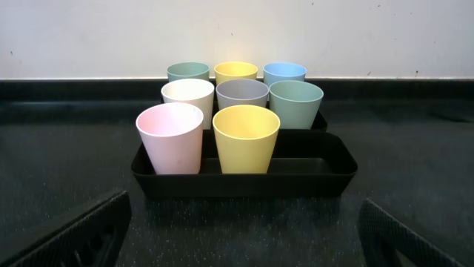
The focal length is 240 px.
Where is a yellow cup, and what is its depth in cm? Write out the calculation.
Location: (246, 123)
Edges: (246, 104), (246, 173)
Size in the image = 173 − 104 = 69 px
True size ≈ 8.1 cm
Distance = focal length × true size ÷ size in the image = 240 × 8.1 ÷ 69 = 28.2 cm
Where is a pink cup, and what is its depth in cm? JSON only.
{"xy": [170, 122], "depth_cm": 30.6}
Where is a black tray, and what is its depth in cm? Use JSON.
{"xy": [313, 165], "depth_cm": 33.9}
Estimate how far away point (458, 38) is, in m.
0.458
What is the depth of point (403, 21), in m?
0.440
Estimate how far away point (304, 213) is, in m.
0.271
